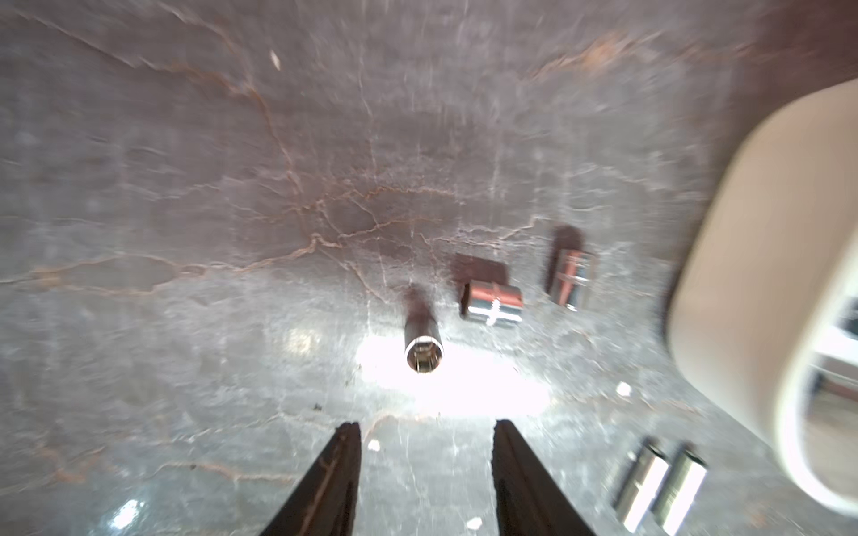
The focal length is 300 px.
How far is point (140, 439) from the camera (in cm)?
15.8
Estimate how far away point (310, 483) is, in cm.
7.0
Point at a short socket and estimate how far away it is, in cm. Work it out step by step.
Location: (424, 350)
Edge pixels: (420, 316), (426, 372)
Size in pixels = √((426 - 420)² + (372 - 316)²) = 56 px
Real size ≈ 2.7 cm
Depth = focal length × real size / size in pixels = 300 × 2.7 / 56 = 14.5 cm
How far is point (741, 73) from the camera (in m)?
0.142
